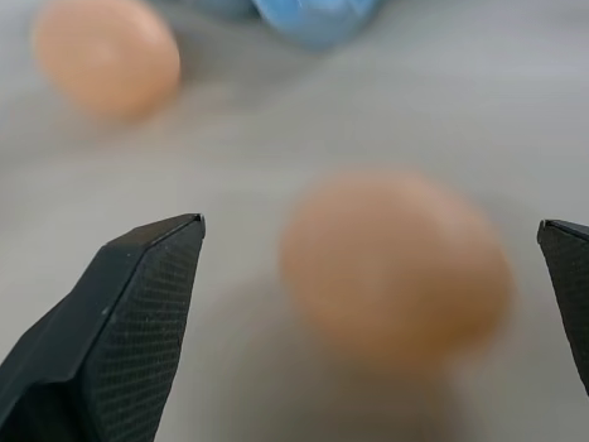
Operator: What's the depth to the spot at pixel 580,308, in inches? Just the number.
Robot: 3.3
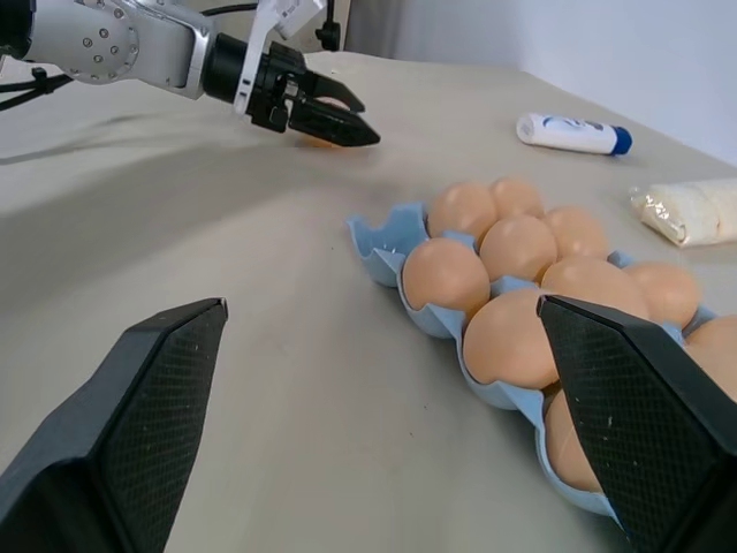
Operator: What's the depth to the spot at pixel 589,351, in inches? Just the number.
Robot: 3.3
